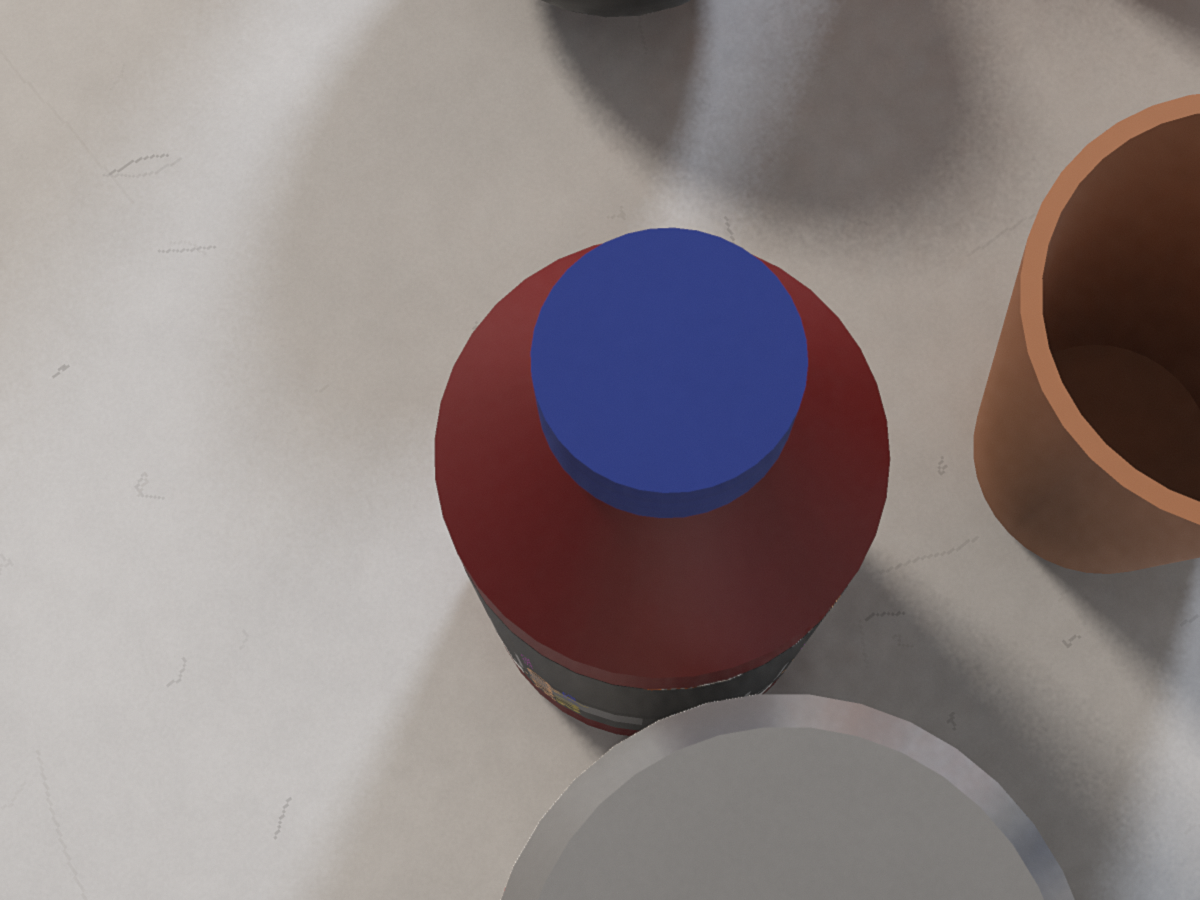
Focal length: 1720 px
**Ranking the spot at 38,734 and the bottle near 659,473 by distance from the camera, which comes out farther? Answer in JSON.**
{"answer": "spot at 38,734"}

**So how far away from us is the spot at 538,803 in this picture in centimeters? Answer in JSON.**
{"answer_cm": 31}

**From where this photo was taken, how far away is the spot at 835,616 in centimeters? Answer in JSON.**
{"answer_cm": 31}

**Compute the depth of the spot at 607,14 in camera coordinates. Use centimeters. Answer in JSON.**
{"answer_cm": 32}

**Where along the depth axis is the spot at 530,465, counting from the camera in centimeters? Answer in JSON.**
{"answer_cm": 21}

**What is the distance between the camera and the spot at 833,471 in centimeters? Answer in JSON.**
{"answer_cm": 21}

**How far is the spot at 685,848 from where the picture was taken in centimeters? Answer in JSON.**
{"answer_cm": 18}

